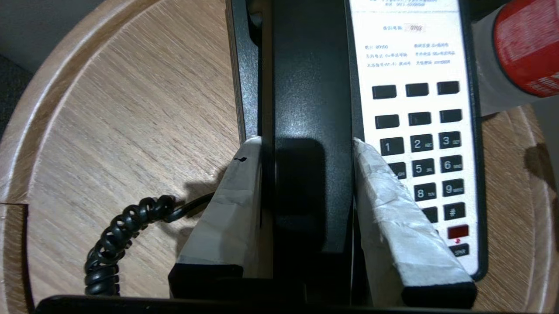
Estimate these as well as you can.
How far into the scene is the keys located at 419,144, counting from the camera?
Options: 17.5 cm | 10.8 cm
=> 17.5 cm
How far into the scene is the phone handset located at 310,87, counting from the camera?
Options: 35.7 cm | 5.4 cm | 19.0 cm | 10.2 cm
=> 10.2 cm
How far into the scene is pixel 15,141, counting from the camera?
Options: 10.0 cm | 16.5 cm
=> 16.5 cm
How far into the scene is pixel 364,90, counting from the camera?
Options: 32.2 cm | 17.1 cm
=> 17.1 cm
